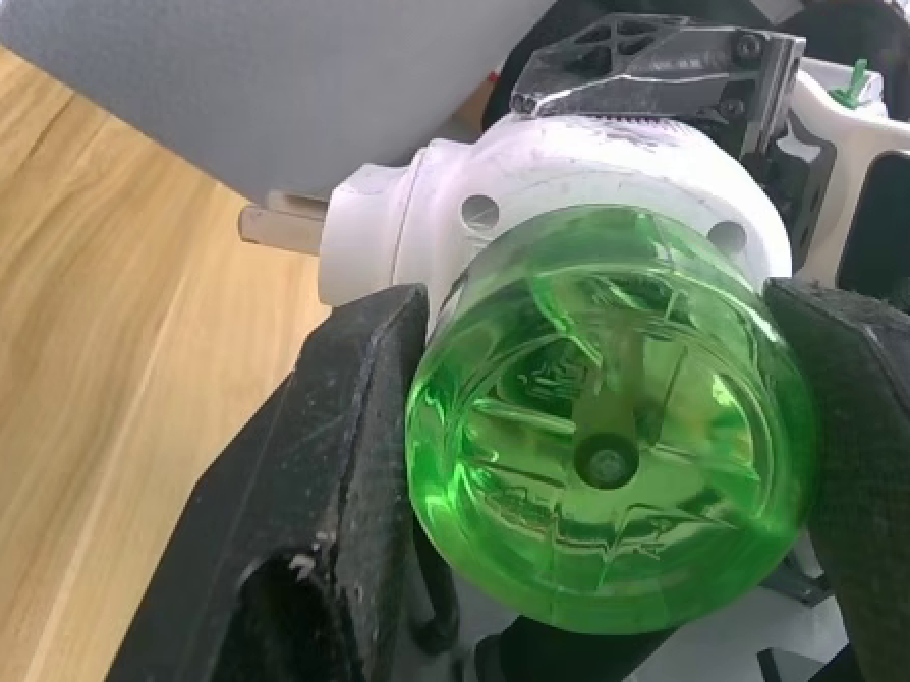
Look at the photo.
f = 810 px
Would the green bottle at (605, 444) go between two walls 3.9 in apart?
yes
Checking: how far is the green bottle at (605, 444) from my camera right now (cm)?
8.3
